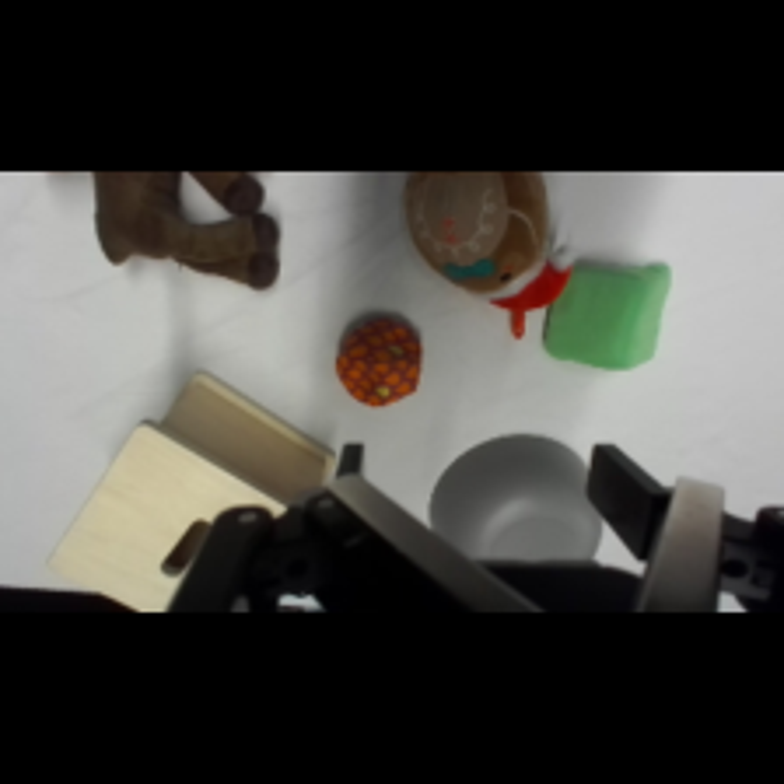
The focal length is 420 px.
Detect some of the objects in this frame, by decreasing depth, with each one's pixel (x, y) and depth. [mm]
gray bowl: [509, 498]; 408 mm
green block: [607, 316]; 337 mm
orange patterned ball: [379, 362]; 328 mm
dark brown stuffed animal: [138, 211]; 302 mm
brown gingerbread plush toy: [488, 236]; 268 mm

